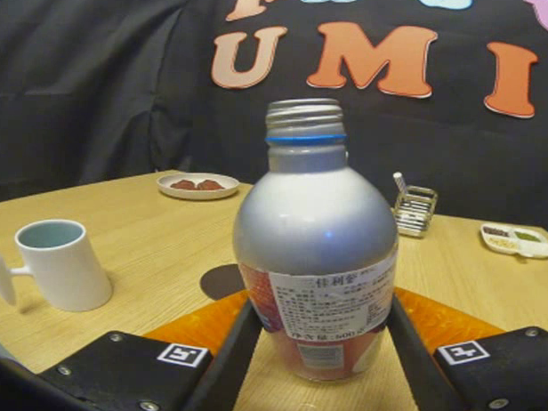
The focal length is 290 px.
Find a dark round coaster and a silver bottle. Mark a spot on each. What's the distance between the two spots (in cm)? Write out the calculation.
Dark round coaster: pixel (221, 280), depth ≈ 32.7 cm
Silver bottle: pixel (316, 232), depth ≈ 9.2 cm
Offset across the image ≈ 16.0 cm
Depth offset = 32.7 - 9.2 = 23.5 cm
Total distance = √(offset across the image² + depth offset²) = √(16.0² + 23.5²) = 28.4 cm
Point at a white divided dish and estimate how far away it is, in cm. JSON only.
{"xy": [517, 240], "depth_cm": 49.1}
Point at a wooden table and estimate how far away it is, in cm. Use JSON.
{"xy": [156, 250], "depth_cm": 36.9}
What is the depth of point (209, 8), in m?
0.90
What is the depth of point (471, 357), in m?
0.07
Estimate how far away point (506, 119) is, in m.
0.70
